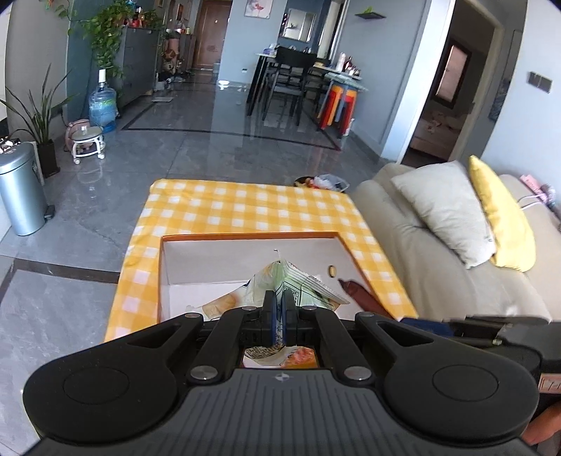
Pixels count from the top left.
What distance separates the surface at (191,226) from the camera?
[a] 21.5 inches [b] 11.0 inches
a
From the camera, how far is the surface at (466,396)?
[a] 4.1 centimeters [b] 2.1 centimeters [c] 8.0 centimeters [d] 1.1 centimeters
a
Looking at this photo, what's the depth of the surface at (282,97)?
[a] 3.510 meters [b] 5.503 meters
a
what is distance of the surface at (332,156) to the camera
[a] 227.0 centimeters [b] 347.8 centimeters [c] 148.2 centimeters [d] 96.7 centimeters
a
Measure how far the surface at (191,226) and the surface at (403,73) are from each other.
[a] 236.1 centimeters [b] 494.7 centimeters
a
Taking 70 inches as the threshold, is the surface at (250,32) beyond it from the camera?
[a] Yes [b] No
a
